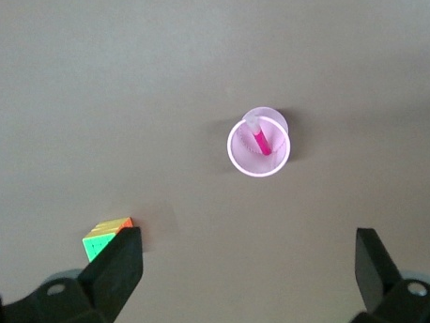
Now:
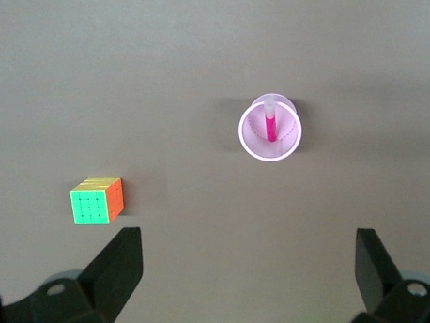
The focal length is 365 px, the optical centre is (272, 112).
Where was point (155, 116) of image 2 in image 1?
[150, 152]
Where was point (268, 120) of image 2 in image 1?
[256, 136]
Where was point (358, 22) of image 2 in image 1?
[328, 20]
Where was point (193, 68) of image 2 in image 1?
[177, 97]
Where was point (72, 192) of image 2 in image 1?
[85, 239]
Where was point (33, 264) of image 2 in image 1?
hidden
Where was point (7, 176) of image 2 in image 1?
[23, 235]
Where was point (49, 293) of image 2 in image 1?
on the gripper
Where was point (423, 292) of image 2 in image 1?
on the gripper
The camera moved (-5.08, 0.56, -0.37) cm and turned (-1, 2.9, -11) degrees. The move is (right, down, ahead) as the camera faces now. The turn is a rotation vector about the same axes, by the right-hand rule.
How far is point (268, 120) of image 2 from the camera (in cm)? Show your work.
In image 1: (256, 136)
Lens distortion: small
With the camera's turn undone = (256, 136) rotated by (1, -2.9, 11) degrees = (234, 124)
Parallax in x = 234 - 268 = -34 px
Pixels from centre = 234 - 272 = -38 px
Depth = (focal length × move right - pixels from centre × move ahead) / parallax = (365 × (-5.08) - (-38) × (-0.37)) / (-34) = (-1854.2 - 14.06) / (-34) = -1868.26 / (-34) = 54.9 cm
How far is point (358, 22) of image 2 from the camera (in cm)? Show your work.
In image 1: (328, 20)
Lens distortion: small
With the camera's turn undone = (328, 20) rotated by (1, -2.9, 11) degrees = (327, 25)
Parallax in x = 327 - 358 = -31 px
Pixels from centre = 327 - 272 = 55 px
Depth = (focal length × move right - pixels from centre × move ahead) / parallax = (365 × (-5.08) - 55 × (-0.37)) / (-31) = (-1854.2 - (-20.35)) / (-31) = -1833.85 / (-31) = 59.2 cm
